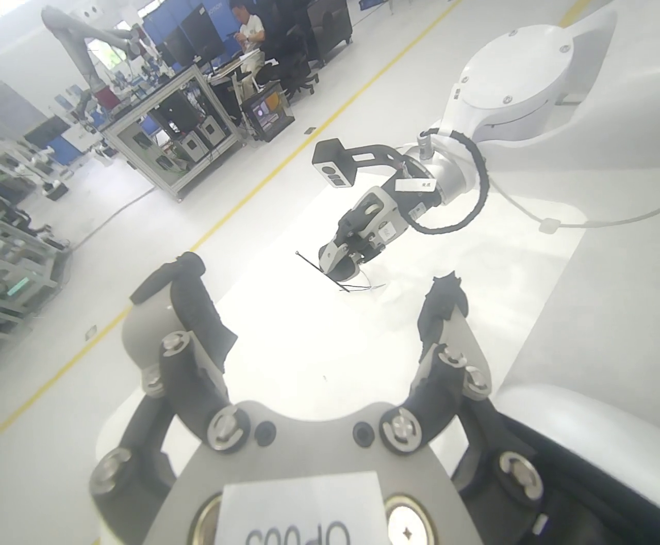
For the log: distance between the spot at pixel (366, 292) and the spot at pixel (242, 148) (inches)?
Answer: approx 127.5 in
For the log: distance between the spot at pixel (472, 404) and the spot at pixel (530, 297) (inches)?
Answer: approx 15.9 in
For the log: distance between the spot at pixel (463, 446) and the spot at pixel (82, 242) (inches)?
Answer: approx 191.5 in
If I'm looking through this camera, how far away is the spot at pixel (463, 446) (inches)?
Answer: It's 12.0 in away.
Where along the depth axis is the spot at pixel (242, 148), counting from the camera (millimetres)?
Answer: The camera is 3045 mm from the spot at pixel (242, 148).
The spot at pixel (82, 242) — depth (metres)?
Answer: Roughly 3.419 m.
